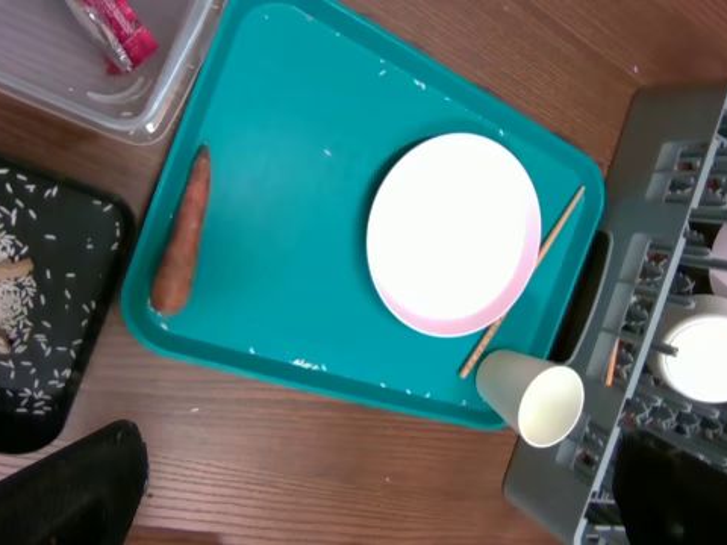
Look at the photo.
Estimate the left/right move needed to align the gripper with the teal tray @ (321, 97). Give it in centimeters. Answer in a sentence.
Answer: The horizontal offset in the image from the tool tip to the teal tray @ (321, 97) is 4.9 centimeters left.
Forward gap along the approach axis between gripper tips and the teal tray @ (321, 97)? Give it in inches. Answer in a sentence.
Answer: In the pointing direction, the distance still to close between the jaws and the teal tray @ (321, 97) is 13.8 inches.
